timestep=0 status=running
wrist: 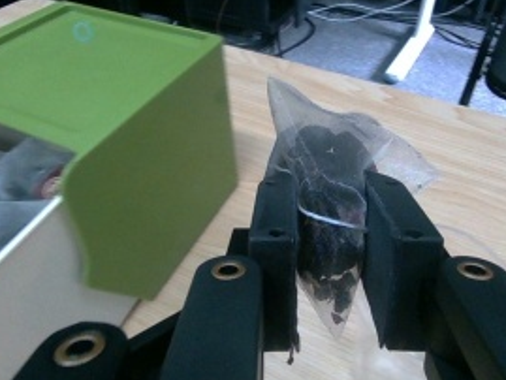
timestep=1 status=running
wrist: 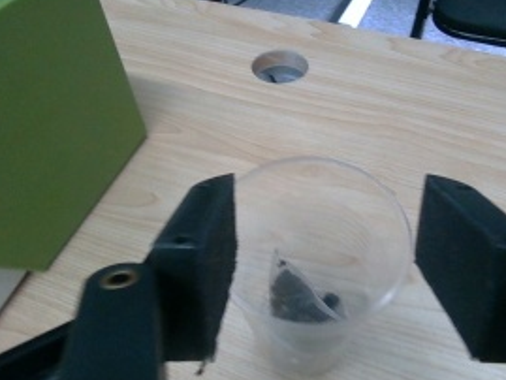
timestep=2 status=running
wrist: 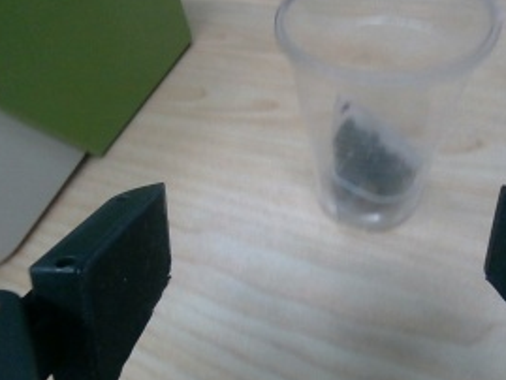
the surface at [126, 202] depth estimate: 3.4 inches.
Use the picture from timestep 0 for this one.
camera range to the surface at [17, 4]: 24.7 inches.
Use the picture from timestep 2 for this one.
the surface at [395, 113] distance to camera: 4.8 inches.
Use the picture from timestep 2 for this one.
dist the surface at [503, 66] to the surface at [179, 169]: 8.1 inches.
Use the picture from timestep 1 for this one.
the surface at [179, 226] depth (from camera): 3.1 inches.
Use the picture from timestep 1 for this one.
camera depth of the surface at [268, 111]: 12.7 inches.
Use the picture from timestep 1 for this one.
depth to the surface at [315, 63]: 14.1 inches.
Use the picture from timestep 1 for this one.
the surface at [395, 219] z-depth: 5.3 inches.
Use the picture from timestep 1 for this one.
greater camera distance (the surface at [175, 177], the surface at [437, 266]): The surface at [175, 177].
